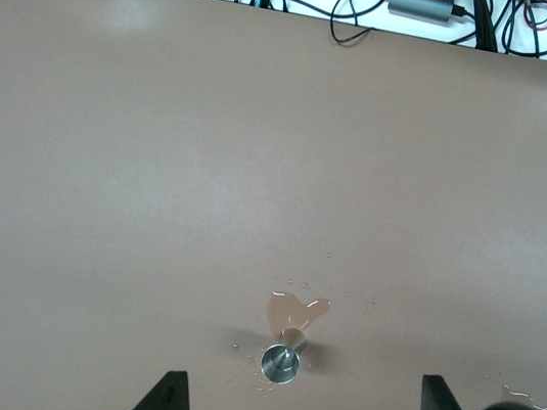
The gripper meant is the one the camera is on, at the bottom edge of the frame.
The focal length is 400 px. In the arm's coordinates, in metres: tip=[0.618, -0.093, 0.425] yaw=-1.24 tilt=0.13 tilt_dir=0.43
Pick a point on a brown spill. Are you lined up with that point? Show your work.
Brown spill: at (287, 312)
Going straight down, the gripper lands at: (328, 299)
Offset right in the picture ≈ -0.062 m
Offset up in the picture ≈ -0.018 m
Picture right, in the arm's axes = (cos(yaw), sin(yaw)) = (cos(-1.24), sin(-1.24)) = (0.325, -0.946)
Picture up, in the arm's axes = (-sin(yaw), cos(yaw)) = (0.946, 0.325)
Move = offset right × picture right + offset up × picture up = -0.062 × (0.325, -0.946) + (-0.018) × (0.946, 0.325) = (-0.037, 0.053) m
Target = tip + move = (0.618, -0.093) + (-0.037, 0.053) = (0.581, -0.040) m
Length of the move = √((-0.037)² + 0.053²) = 0.065 m
Lined up (within 0.02 m)? 0.065 ≥ 0.02, so no
